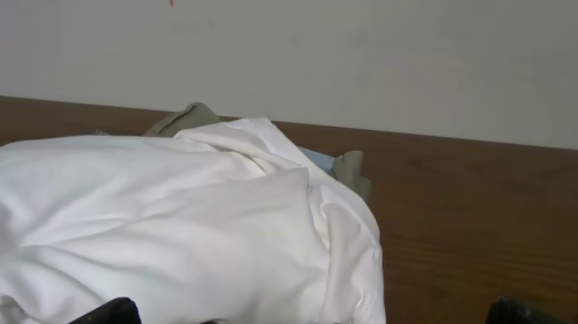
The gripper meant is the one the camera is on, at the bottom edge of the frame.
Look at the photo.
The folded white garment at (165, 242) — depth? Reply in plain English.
It's about 20.4 cm away.

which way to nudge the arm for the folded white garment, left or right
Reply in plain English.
Left!

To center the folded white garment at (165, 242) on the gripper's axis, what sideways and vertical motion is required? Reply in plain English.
Go 8.3 cm left and 4.6 cm down.

